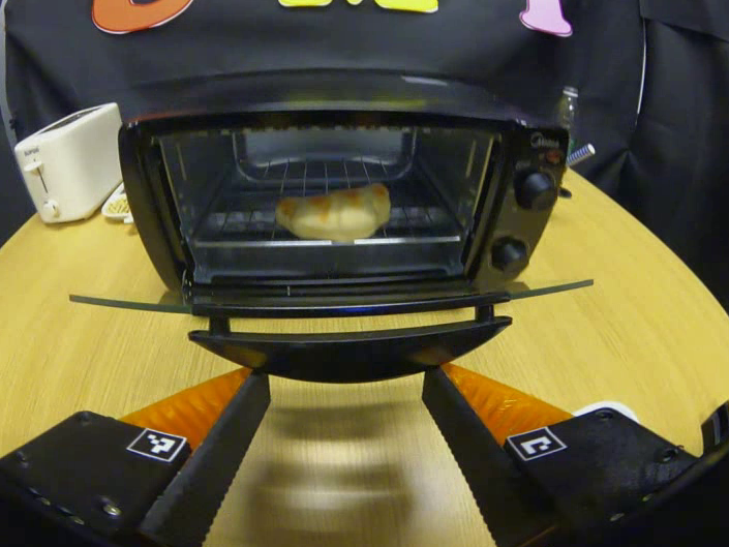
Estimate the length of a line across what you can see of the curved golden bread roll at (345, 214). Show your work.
Real size: about 8.5 cm
Edge pixels: (281, 225), (390, 207)
Apparent size = sqrt((390 - 281)^2 + (225 - 207)^2) = 110 px
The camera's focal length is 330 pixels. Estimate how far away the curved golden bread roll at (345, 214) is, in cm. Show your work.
Distance from the camera = focal length * real size / apparent size = 330 * 8.5 / 110 = 25.5 cm
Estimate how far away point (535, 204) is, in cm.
20.6
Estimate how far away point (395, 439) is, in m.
0.169
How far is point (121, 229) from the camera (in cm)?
36.3
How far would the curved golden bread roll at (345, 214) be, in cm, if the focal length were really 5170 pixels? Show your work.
Distance from the camera = focal length * real size / apparent size = 5170 * 8.5 / 110 = 399.5 cm
